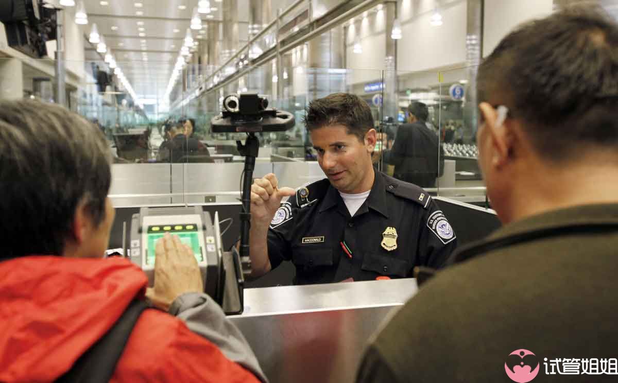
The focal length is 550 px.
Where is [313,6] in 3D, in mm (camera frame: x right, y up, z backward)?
(77, 2888, -8570)

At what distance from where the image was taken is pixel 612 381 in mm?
518

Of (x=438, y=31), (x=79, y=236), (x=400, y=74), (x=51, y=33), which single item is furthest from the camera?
(x=438, y=31)

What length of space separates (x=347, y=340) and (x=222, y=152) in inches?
179

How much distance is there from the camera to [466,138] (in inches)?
194

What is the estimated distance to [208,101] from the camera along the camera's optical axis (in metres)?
5.64

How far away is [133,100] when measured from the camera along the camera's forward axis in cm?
523

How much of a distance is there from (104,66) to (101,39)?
42.9 feet

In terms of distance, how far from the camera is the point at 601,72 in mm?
602

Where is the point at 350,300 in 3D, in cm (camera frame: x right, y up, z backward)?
(10, -25, -126)

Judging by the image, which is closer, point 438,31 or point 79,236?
point 79,236

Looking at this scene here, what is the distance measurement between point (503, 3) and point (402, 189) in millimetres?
6965

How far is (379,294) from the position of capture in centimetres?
132

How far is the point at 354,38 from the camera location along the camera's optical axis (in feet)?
46.7

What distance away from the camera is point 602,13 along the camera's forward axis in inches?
26.1

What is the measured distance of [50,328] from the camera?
0.71 m

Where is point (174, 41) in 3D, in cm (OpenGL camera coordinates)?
(-474, 529, -1930)

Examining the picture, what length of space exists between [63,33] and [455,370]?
12.1 m

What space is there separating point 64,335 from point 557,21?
720 millimetres

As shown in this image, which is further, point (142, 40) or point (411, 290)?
point (142, 40)

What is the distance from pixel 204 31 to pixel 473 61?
43.0 ft

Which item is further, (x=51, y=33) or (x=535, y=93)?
(x=51, y=33)

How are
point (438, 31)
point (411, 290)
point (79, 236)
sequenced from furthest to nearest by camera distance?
point (438, 31) → point (411, 290) → point (79, 236)
